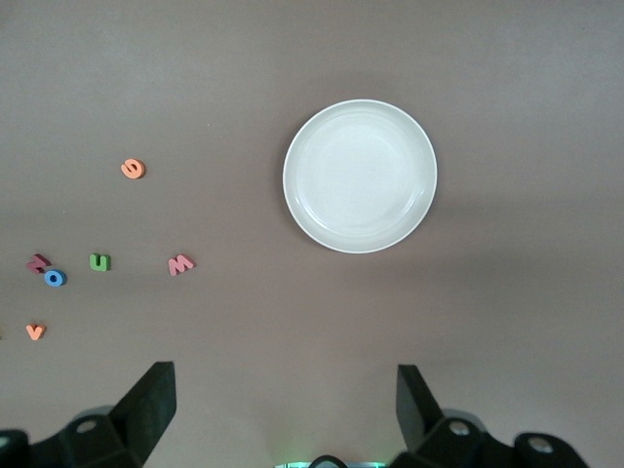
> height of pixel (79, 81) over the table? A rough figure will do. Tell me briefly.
Pixel (79, 81) is 0 centimeters above the table.
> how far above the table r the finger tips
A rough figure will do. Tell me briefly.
The fingertips are 37 centimeters off the table.
